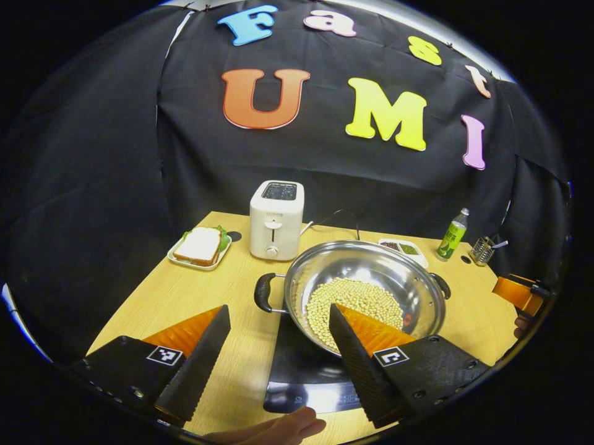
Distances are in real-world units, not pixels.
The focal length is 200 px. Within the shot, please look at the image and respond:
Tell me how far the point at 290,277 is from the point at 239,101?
2.186ft

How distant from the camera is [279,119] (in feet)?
1.972

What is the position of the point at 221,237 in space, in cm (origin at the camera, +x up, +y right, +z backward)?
(-4.8, -20.8, -52.0)

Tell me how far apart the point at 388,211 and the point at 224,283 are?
69.5 centimetres

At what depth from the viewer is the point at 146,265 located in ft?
2.066

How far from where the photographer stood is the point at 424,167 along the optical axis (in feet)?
2.188

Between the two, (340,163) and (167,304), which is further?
(340,163)

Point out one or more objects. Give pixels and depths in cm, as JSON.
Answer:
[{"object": "black induction cooktop", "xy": [302, 374], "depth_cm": 21.0}, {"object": "white toaster", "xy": [276, 219], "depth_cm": 43.0}, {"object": "sandwich plate", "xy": [198, 246], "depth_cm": 46.2}, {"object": "wooden table", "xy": [169, 303], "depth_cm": 31.8}]

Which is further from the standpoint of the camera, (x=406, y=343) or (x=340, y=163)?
(x=340, y=163)

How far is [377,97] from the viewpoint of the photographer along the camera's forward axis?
54.4 cm

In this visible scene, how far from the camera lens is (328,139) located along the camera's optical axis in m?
0.649

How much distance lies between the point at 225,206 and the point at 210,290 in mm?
464

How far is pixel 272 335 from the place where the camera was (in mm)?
291

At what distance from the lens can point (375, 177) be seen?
714 mm

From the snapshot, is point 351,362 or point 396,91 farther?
point 396,91

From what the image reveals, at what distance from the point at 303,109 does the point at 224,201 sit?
1.642 feet

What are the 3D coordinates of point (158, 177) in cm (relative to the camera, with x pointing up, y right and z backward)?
(20.8, -54.0, -62.2)

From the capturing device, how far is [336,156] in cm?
68.2
